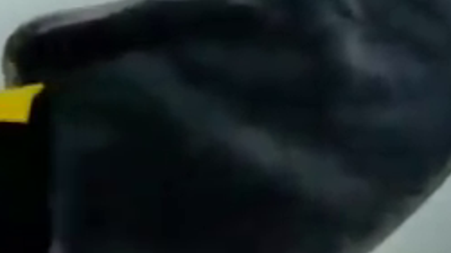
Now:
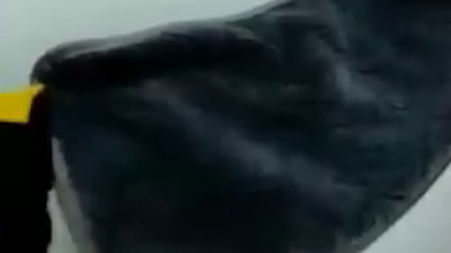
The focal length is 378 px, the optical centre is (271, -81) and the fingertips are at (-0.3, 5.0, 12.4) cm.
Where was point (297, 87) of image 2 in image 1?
[299, 59]
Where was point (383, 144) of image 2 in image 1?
[396, 127]
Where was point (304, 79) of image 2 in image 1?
[307, 51]
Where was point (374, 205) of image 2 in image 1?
[385, 200]
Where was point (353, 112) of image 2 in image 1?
[362, 89]
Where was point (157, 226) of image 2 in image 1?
[142, 226]
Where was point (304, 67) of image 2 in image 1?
[308, 36]
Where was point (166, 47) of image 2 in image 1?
[150, 16]
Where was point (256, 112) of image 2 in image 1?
[252, 90]
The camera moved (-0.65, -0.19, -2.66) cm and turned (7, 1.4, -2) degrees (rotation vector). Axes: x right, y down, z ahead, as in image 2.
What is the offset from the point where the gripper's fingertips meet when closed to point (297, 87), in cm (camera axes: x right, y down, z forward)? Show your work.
Same point in image 1: (299, 59)
Lens distortion: too large to triangulate
Depth by eye ≈ 19.8 cm
Right of the camera ≈ 1.5 cm
Down from the camera ≈ 9.5 cm
Offset = (right, down, depth) − fingertips = (1.5, 9.5, 19.8) − (-0.3, 5.0, 12.4) = (1.8, 4.5, 7.4) cm
Would the fingertips close on that exact spot? no
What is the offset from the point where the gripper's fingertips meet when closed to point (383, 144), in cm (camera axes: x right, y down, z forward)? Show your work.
Same point in image 1: (396, 127)
Lens distortion: too large to triangulate
Depth by eye ≈ 16.5 cm
Right of the camera ≈ 5.8 cm
Down from the camera ≈ 11.7 cm
Offset = (right, down, depth) − fingertips = (5.8, 11.7, 16.5) − (-0.3, 5.0, 12.4) = (6.1, 6.7, 4.1) cm
Would the fingertips close on that exact spot? no
